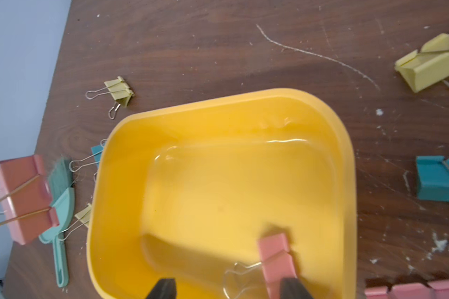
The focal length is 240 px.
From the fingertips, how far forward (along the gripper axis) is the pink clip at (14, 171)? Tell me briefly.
2.8 inches or so.
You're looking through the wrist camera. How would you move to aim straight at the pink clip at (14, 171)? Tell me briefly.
Correction is 5.2 inches to the left and 0.5 inches up.
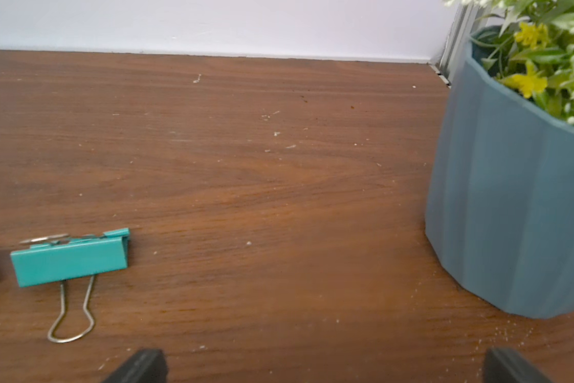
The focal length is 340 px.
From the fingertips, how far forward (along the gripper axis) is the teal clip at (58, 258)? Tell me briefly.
3.5 inches or so.
